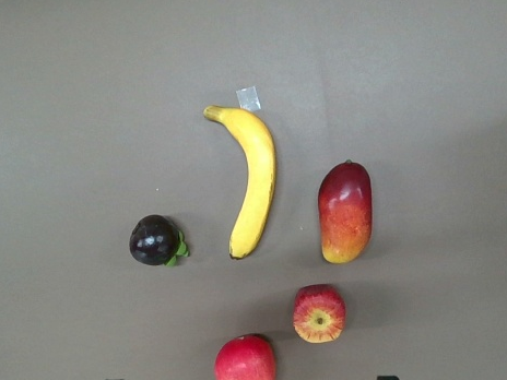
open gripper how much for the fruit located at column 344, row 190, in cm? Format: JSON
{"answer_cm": 5.8}

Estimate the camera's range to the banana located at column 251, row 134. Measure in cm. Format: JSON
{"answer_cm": 49.4}

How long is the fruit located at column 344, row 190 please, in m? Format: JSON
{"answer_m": 0.115}

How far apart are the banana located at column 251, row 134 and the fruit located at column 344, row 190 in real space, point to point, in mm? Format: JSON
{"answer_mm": 126}

